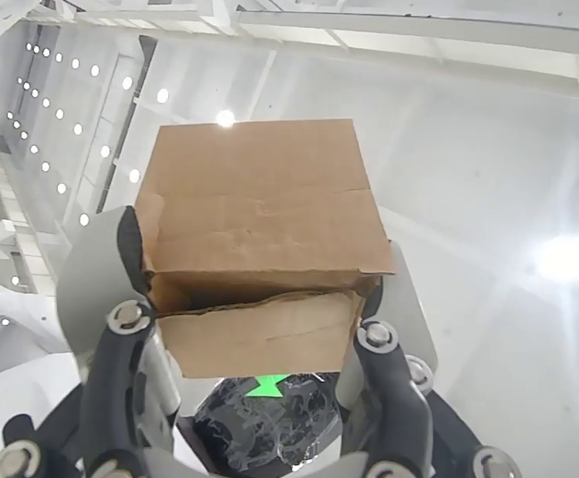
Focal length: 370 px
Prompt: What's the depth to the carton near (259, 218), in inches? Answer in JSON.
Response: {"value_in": 4.6}

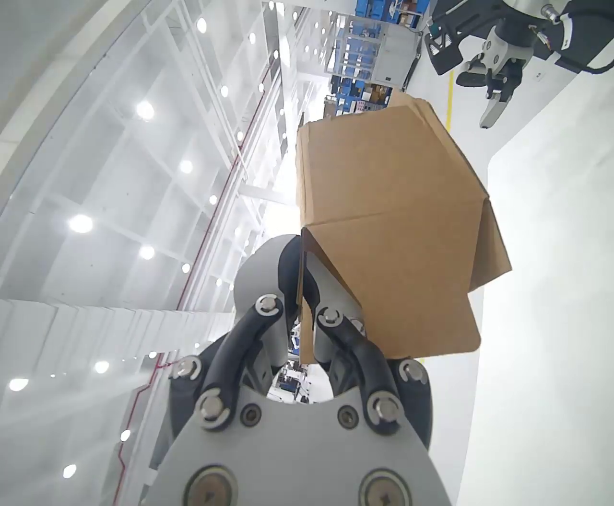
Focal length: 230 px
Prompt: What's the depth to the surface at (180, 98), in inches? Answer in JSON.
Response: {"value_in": 215.1}

